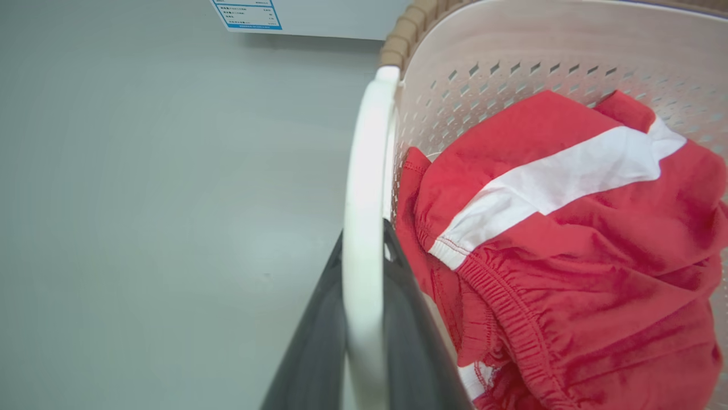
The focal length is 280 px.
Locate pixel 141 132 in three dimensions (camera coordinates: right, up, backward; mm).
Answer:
(-284, 109, -343)

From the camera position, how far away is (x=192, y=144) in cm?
34.4

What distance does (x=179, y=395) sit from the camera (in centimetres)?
29.8

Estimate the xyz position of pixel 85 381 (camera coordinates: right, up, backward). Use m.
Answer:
(-0.319, -0.186, -0.296)

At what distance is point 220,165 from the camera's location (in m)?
0.34

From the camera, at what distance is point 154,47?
357 mm

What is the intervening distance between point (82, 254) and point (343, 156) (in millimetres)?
338

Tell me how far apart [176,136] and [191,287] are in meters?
0.19

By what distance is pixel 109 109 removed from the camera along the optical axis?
13.59 inches

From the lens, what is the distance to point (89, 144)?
13.31 inches

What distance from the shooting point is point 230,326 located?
0.31 m

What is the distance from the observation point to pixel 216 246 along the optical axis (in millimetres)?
328

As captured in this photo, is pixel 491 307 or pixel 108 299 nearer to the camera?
pixel 491 307

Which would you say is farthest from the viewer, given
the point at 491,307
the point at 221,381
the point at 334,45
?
the point at 334,45

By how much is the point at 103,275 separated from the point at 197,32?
1.091ft

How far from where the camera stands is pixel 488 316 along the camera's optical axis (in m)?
0.17

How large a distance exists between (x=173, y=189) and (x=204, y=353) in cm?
19.8

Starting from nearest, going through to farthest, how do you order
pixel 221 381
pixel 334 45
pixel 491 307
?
pixel 491 307
pixel 221 381
pixel 334 45

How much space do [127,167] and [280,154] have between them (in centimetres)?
19.2

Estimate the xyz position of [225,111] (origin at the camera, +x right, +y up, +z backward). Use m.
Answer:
(-0.178, 0.137, -0.352)

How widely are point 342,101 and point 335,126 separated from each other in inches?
1.39

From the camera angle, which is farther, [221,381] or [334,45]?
[334,45]

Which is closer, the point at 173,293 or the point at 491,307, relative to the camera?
the point at 491,307
